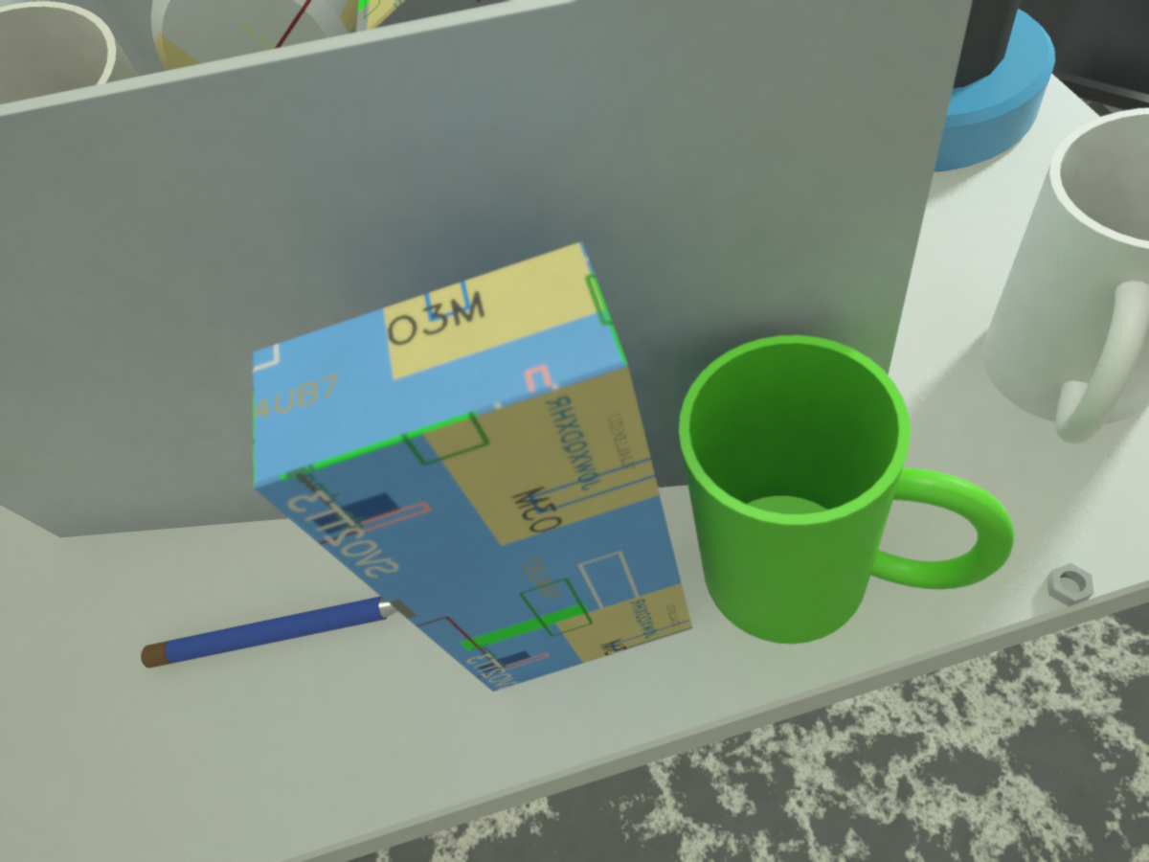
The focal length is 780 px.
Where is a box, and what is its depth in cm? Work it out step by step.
Location: (479, 468)
Endpoints: (317, 542), (643, 433)
Apparent span = √((643 - 317)² + (542 - 433)²) = 344 px
Actual span ≈ 8.4 cm
Depth = focal length × actual span / apparent span = 780 × 8.4 / 344 = 19.0 cm
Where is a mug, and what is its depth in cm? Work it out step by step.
Location: (1081, 285)
Endpoints: (1065, 139), (1065, 441)
Apparent span = 441 - 139 = 302 px
Actual span ≈ 10.6 cm
Depth = focal length × actual span / apparent span = 780 × 10.6 / 302 = 27.4 cm
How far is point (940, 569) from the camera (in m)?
0.266
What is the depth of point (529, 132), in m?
0.191
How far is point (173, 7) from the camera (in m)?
0.297
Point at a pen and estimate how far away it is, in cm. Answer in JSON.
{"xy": [266, 631], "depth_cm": 33.8}
